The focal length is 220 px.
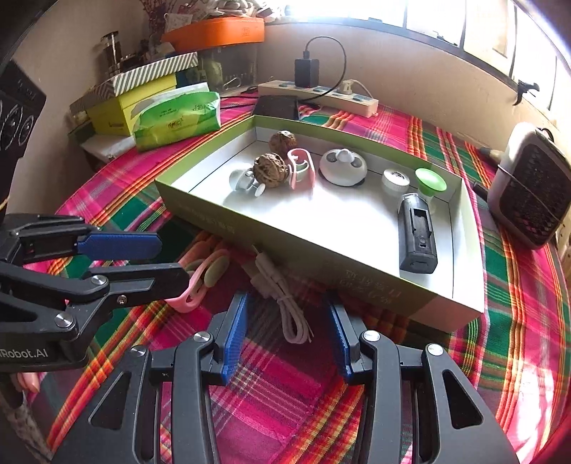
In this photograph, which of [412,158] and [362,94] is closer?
[412,158]

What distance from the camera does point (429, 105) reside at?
0.353 meters

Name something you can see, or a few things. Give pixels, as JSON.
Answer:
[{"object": "white coiled cable", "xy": [286, 296]}]

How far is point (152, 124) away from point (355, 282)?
32.0 cm

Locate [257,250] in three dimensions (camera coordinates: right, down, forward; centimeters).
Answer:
(-1.6, 0.7, 13.3)

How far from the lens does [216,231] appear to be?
0.491ft

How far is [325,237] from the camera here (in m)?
0.155

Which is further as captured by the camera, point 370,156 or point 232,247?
point 370,156

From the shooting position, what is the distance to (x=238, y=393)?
0.302 feet

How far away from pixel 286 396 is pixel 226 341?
1.96 inches

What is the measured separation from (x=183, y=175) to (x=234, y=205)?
0.054 meters

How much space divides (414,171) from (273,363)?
0.201 meters

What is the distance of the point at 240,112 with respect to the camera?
330 mm

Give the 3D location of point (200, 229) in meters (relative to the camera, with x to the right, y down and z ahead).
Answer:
(-0.065, -0.008, 0.161)

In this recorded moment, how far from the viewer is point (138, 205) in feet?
0.604

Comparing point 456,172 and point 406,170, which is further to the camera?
point 456,172

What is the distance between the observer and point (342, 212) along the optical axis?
17.0 centimetres

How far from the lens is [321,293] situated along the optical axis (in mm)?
129
